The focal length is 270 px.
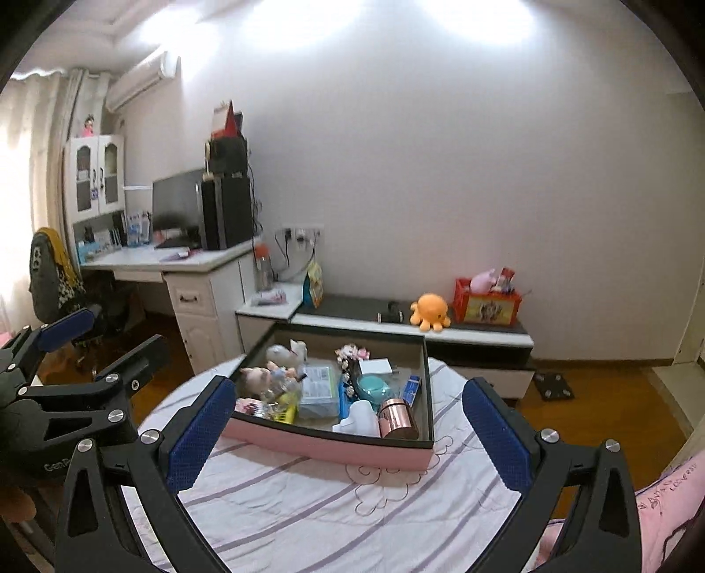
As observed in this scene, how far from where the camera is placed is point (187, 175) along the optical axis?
1.29 meters

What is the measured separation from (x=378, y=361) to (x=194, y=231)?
154.1cm

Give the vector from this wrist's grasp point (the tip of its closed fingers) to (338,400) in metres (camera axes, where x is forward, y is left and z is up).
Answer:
(0.219, 0.012, -0.095)

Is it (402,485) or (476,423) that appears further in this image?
(402,485)

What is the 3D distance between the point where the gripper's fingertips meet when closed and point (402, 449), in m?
0.19

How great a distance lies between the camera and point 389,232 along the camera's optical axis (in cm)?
136.8

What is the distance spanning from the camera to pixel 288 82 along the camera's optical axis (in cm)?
113.0

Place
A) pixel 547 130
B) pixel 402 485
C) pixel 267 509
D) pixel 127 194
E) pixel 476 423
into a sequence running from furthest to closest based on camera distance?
pixel 127 194 > pixel 547 130 > pixel 402 485 > pixel 267 509 > pixel 476 423

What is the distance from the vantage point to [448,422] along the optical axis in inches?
13.33

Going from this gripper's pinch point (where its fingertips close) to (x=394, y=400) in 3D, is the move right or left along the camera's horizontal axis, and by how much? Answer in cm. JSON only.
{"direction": "right", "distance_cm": 6.0}

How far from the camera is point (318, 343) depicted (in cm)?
49.3

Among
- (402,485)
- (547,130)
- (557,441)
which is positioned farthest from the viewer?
(547,130)

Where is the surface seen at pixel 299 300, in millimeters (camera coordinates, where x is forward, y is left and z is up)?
(1374, 238, 6)

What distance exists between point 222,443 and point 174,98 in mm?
2183

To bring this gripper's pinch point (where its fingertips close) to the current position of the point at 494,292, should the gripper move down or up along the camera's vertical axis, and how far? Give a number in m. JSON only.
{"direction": "up", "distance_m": 0.086}

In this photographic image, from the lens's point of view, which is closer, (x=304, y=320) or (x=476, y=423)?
(x=476, y=423)

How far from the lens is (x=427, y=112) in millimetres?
1085

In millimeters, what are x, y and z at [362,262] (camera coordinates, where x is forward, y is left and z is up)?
(1460, -85, 215)

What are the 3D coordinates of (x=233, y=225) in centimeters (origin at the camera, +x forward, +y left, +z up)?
(125.8, 57.1, 39.0)

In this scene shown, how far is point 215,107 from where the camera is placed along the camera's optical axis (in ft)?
3.40

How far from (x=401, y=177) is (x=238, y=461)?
1338 millimetres

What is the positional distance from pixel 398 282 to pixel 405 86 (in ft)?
3.55

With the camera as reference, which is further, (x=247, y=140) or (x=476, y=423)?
(x=247, y=140)

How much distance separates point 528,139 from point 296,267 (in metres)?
1.50

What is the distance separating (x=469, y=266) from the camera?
134.6cm

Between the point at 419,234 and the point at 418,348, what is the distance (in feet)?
3.32

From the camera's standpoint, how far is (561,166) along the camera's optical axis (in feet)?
3.30
